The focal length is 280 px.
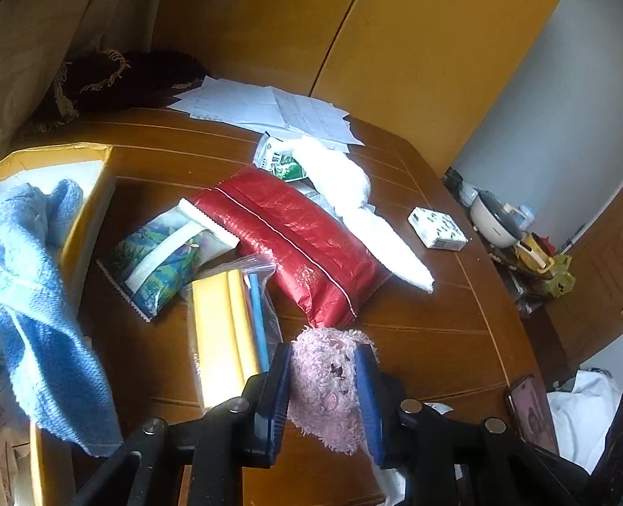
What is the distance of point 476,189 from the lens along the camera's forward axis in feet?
4.27

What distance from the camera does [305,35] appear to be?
0.47m

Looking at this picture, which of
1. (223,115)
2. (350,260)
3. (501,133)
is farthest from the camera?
(501,133)

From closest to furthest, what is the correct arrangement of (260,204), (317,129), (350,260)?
(350,260)
(260,204)
(317,129)

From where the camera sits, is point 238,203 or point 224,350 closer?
point 224,350

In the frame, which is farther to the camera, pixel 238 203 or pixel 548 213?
pixel 548 213

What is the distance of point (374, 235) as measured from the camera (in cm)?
20.5

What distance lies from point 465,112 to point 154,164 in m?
0.71

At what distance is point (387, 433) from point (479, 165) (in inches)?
65.21

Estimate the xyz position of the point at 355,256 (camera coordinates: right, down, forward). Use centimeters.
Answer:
(3.1, 0.3, 19.8)

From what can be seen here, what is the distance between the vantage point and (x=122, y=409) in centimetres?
10.9

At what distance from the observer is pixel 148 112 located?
33.1 centimetres

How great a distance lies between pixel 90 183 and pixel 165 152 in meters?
0.10

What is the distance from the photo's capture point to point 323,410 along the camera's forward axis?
0.315 ft

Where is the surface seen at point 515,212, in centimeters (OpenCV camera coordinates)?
(89.2, -20.0, 100.0)

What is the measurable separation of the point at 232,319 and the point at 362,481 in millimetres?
126

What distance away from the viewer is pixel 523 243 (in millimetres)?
1051

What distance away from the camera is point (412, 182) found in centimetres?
46.2

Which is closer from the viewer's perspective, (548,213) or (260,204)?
(260,204)

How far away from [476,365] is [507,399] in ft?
0.17

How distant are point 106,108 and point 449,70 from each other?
0.69 metres

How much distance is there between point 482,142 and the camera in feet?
4.03

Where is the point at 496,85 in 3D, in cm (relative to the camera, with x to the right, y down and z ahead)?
(46.7, -44.7, 51.8)
